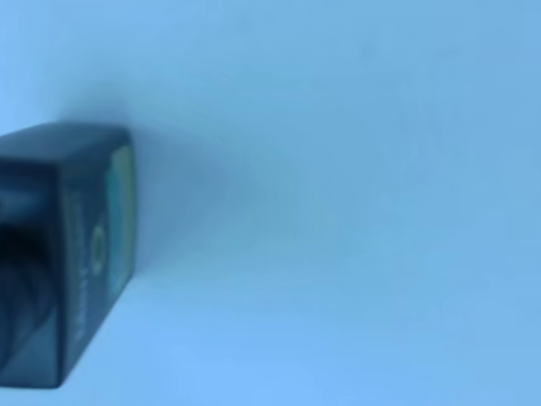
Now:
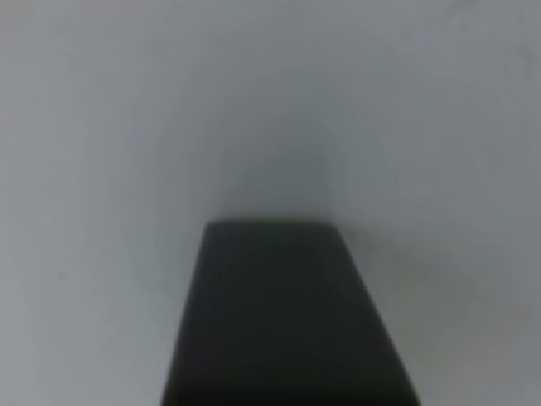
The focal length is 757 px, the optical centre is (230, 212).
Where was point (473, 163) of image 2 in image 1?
[211, 94]
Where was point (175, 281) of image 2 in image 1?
hidden
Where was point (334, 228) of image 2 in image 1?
[121, 136]
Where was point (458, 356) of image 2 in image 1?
[208, 225]
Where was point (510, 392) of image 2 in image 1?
[243, 250]
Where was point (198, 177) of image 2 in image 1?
[33, 100]
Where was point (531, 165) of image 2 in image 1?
[248, 96]
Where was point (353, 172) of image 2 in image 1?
[134, 99]
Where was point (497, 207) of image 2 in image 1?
[228, 124]
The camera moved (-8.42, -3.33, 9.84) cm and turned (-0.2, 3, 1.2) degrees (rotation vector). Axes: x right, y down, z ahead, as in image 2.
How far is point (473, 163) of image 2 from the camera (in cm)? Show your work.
In image 1: (211, 94)
Lens distortion: small
With the camera's turn undone = (211, 94) rotated by (0.2, -3, -1.2) degrees = (169, 92)
Disparity in x = 169 - 473 = -304 px
Pixels from centre = 169 - 230 = -61 px
Depth = (focal length · move right - pixels from centre · move ahead) / disparity = (757 · (-8.42) - (-61) · 9.84) / (-304) = (-6373.94 - (-600.24)) / (-304) = -5773.7 / (-304) = 19.0 cm
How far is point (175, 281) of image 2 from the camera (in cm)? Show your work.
In image 1: hidden, so can't triangulate
Depth by eye ≈ 19.6 cm
